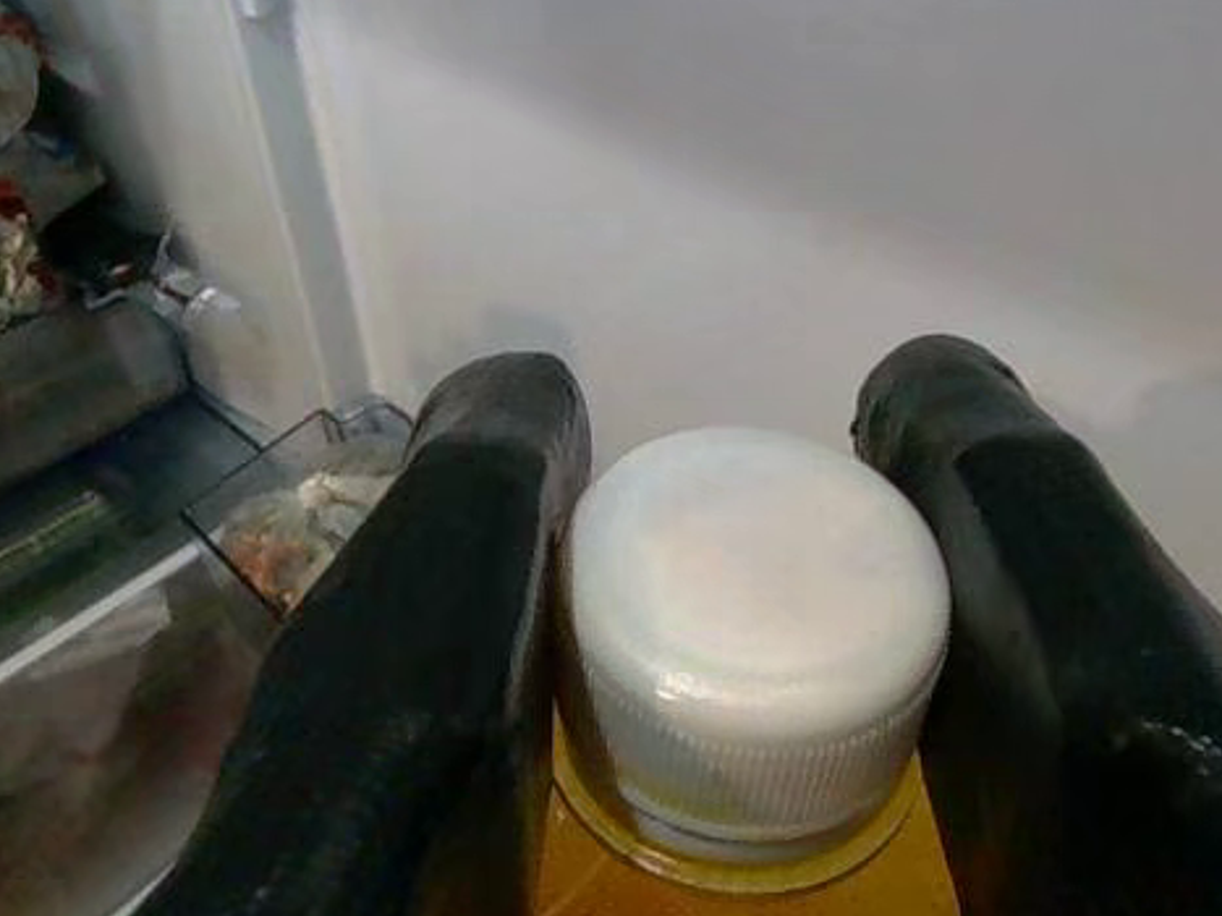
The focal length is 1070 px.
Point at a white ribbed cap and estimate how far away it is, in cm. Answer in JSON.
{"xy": [757, 587], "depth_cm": 6.9}
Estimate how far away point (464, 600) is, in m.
0.06
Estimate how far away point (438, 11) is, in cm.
38.1
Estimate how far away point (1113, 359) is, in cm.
25.1
